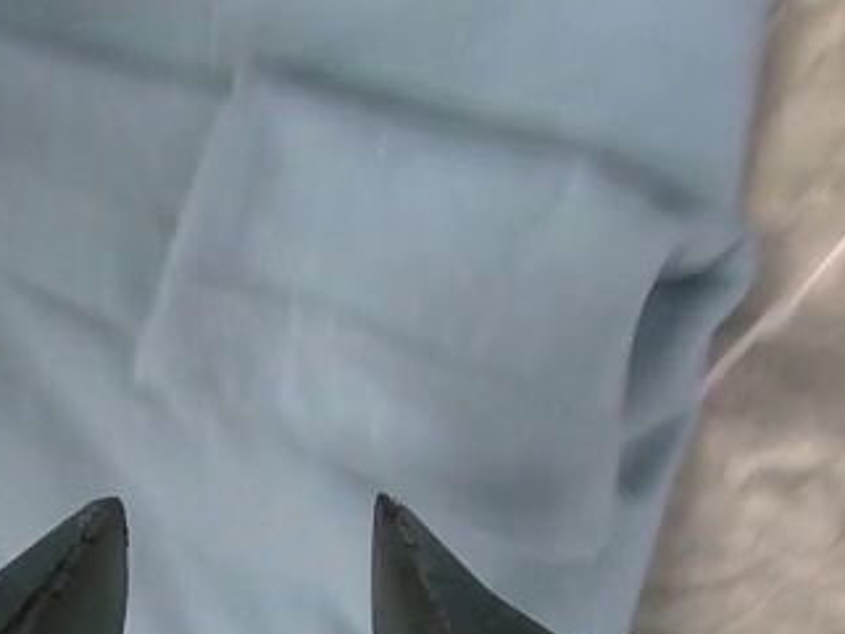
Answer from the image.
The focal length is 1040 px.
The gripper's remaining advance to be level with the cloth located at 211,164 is 3.4 in.
